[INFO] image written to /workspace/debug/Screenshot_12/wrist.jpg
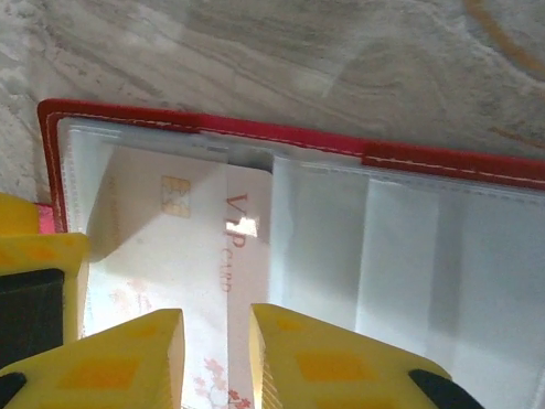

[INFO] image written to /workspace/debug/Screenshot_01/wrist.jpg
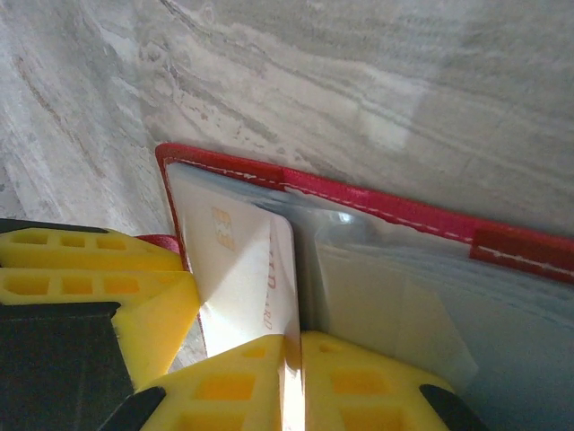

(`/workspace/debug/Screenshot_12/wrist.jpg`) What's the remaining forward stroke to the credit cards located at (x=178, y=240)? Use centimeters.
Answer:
2.4 centimeters
